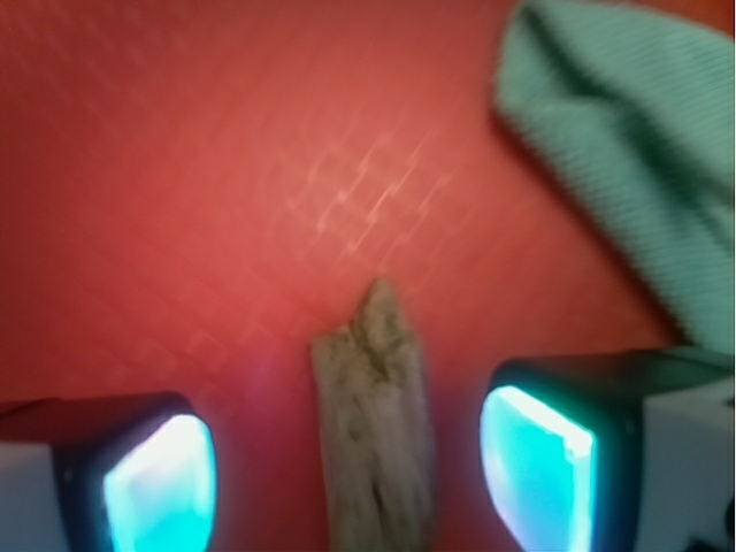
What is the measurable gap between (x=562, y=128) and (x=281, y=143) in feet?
0.204

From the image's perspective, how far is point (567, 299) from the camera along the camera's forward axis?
85 millimetres

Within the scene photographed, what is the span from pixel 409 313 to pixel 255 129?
5.4cm

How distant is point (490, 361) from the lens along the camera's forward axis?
0.083 meters

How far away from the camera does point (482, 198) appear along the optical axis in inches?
3.38

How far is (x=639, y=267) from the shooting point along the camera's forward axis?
0.270 feet

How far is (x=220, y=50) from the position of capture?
0.087 meters

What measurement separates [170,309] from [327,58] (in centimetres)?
6.8

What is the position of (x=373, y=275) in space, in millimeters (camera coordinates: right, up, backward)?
(5, 1, -84)

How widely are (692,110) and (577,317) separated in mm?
56

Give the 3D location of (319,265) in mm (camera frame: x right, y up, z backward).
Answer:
(-7, 4, -84)

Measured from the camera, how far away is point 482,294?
0.276ft

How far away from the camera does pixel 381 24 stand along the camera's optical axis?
0.088 metres

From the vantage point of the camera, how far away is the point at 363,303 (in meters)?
0.081

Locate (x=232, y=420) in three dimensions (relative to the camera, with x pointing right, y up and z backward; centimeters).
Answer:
(-2.5, -3.0, -8.1)

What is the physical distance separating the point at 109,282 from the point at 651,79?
0.429 ft

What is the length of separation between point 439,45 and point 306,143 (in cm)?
4.0

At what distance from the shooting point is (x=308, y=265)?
0.274 ft
